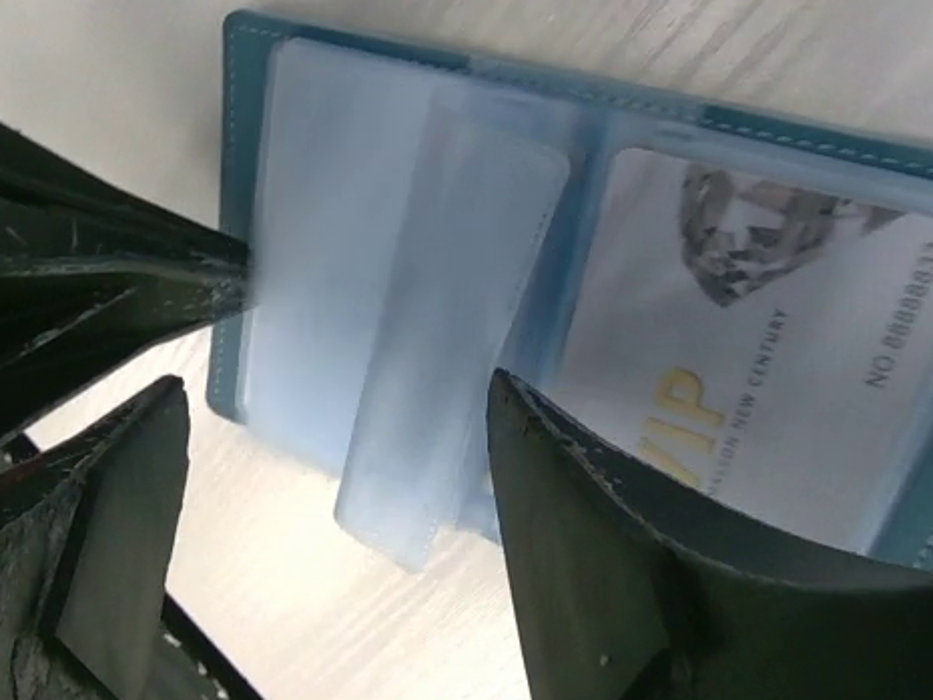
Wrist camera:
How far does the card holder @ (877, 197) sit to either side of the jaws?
8.1 cm right or so.
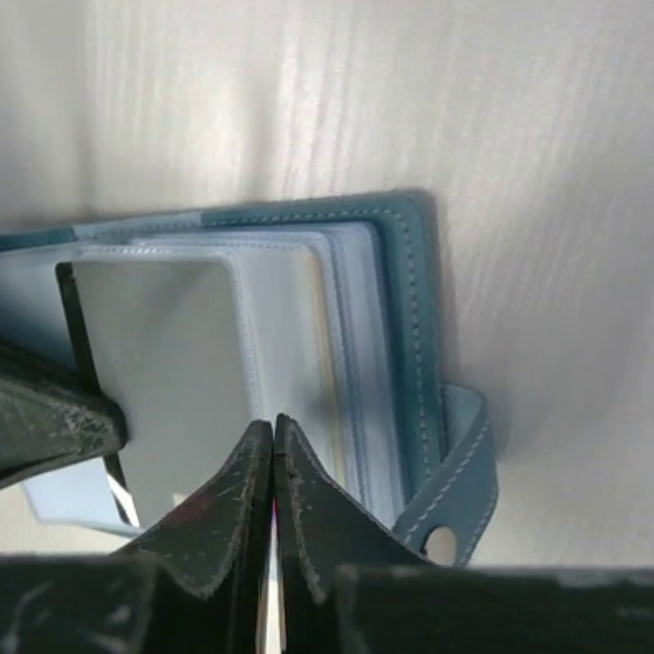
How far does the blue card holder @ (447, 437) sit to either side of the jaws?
3.8 cm right or so.
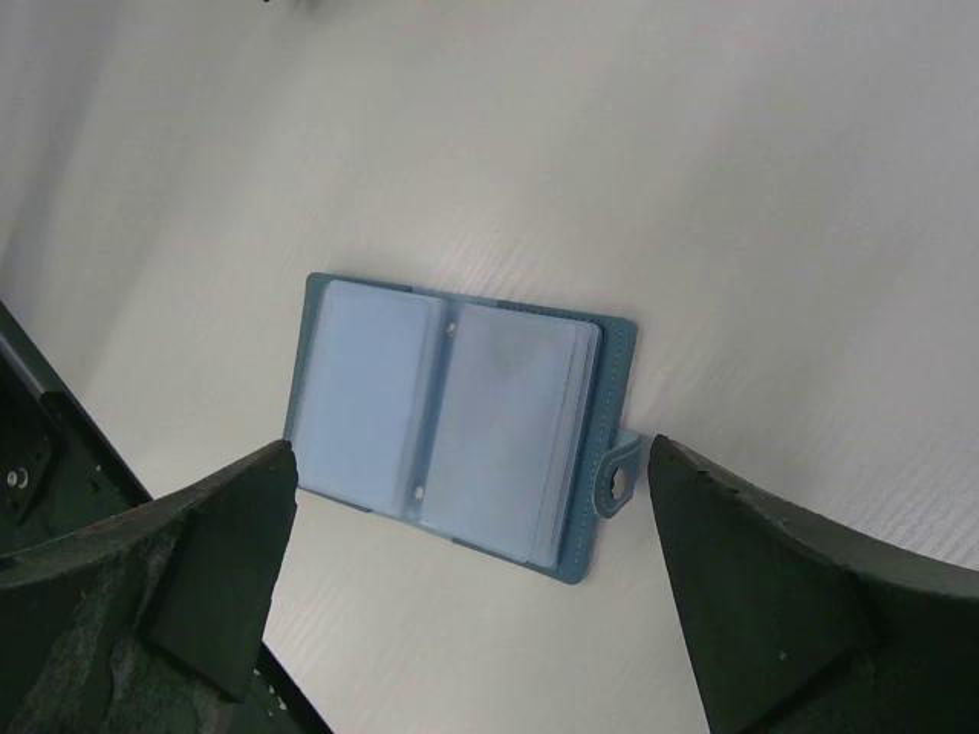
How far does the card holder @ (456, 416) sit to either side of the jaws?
1.0 cm left or so.
